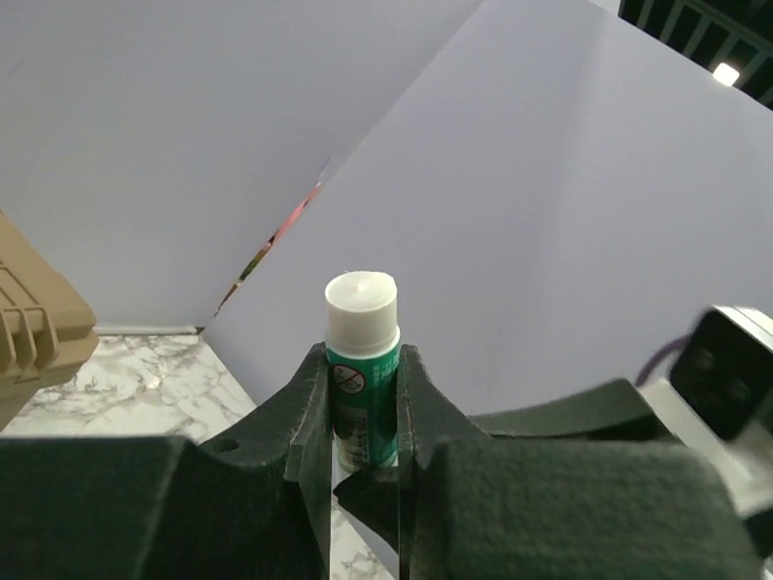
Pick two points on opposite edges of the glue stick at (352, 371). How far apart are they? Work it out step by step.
True size: about 1.7 cm
Opposite edges: (330, 371), (395, 371)
Size in the image = 395 - 330 = 65 px
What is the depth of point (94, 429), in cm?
60.2
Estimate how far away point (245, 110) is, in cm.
69.3
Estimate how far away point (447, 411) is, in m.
0.092
